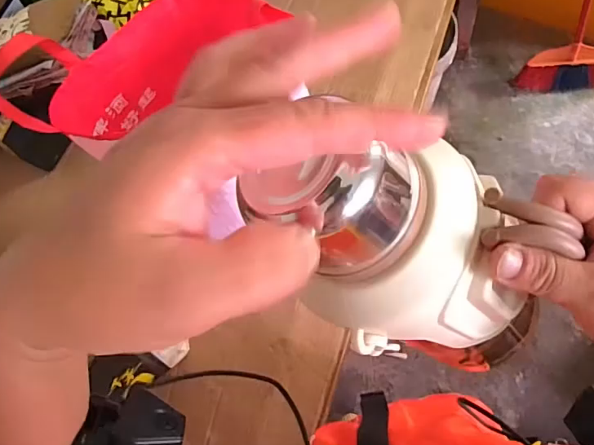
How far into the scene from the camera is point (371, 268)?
0.208 metres

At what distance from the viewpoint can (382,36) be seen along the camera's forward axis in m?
0.164

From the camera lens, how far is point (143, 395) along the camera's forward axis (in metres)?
0.210

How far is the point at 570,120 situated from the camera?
54.23 inches

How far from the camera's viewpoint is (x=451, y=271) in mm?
204

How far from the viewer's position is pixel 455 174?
0.212m

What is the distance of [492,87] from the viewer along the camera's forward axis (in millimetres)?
1413
